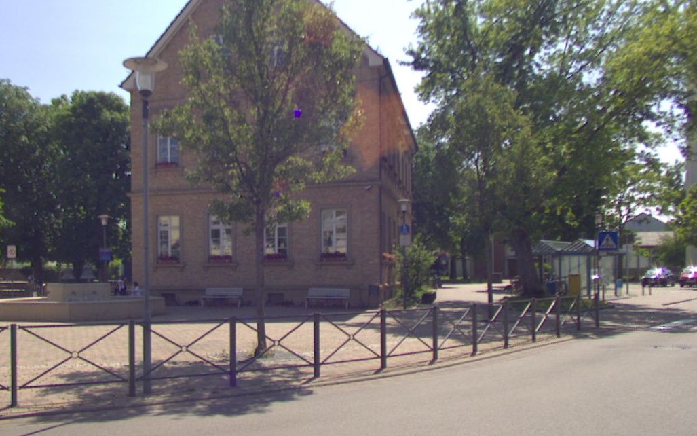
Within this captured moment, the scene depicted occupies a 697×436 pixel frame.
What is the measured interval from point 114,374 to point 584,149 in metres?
22.7

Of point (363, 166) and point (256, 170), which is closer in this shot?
point (256, 170)

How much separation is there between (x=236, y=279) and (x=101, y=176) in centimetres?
1872

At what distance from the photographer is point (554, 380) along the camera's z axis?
1054 centimetres

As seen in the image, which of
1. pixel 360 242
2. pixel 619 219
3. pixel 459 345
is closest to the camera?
pixel 459 345

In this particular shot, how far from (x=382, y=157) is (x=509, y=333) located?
45.1ft

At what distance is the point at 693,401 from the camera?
8786 mm

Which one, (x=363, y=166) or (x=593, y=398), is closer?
(x=593, y=398)

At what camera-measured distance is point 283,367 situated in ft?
38.0

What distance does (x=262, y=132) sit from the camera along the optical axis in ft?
43.0

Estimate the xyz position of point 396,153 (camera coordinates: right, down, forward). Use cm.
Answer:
(250, -338, 3837)

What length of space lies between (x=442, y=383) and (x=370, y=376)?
1168 millimetres

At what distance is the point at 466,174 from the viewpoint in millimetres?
20948

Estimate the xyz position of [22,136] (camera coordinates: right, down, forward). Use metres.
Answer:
(-23.06, -5.70, 45.72)

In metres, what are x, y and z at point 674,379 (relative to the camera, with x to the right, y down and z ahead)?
(4.84, 2.38, 10.89)

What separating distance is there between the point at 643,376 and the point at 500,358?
3250 millimetres

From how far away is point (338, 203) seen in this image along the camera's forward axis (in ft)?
92.8

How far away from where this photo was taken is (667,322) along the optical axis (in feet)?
73.7

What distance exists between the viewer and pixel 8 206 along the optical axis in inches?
1685

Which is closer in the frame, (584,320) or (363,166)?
(584,320)

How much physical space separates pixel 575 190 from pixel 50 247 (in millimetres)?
40406

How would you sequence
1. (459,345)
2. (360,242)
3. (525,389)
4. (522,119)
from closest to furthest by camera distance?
(525,389)
(459,345)
(522,119)
(360,242)

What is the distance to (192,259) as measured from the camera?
29118mm
